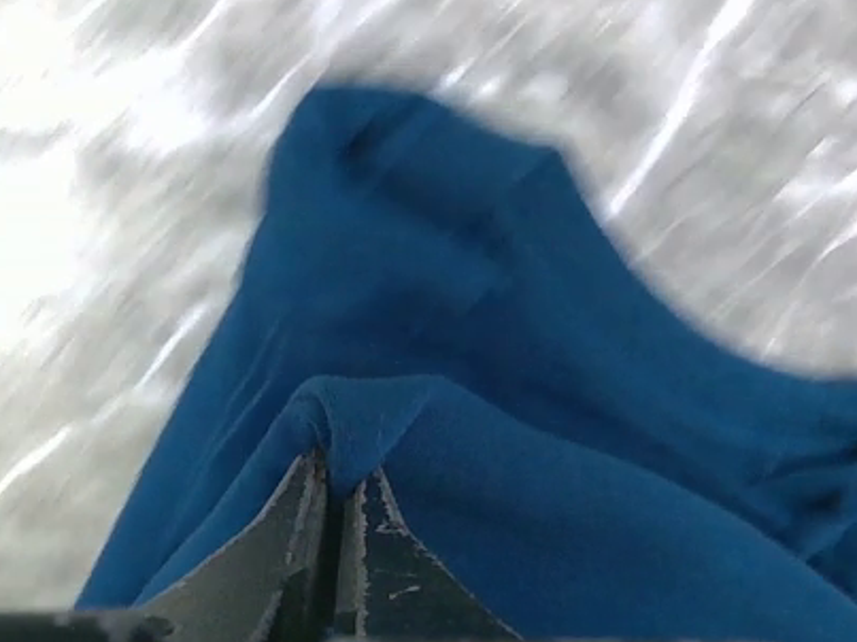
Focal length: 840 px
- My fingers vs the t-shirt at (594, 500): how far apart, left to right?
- 0.052 meters right.
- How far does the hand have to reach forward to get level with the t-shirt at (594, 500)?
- 0.012 meters.
